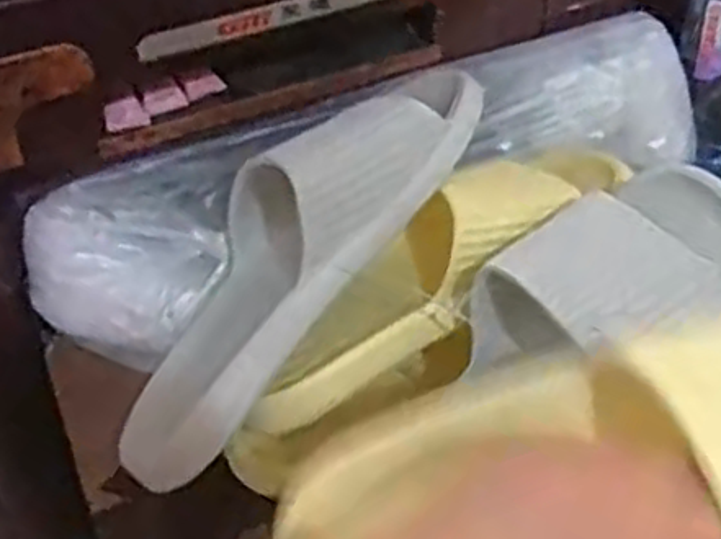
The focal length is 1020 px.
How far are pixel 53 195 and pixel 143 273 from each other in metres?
0.069

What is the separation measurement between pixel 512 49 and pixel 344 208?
0.648ft

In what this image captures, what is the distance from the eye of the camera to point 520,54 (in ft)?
2.095

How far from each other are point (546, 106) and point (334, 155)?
0.181 m

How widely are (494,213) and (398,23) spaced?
14.1cm

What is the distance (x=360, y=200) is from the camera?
51.9cm

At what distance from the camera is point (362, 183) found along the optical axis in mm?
521

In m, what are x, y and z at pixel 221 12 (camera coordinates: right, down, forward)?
(-0.073, -0.137, 0.542)

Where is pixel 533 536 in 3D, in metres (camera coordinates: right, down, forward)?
(0.047, 0.073, 0.279)

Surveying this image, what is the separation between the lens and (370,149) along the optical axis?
0.528 meters

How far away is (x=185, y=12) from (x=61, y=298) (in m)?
0.192

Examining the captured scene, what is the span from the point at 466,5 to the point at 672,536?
0.406 meters

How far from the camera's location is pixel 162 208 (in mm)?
612

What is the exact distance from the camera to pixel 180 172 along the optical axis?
0.605 m

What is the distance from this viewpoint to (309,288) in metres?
0.514

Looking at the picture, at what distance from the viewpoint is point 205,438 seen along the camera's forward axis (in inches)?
19.71

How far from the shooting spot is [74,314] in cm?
62.1

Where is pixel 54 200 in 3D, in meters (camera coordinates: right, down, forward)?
(-0.172, -0.040, 0.591)

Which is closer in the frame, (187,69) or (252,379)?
(252,379)
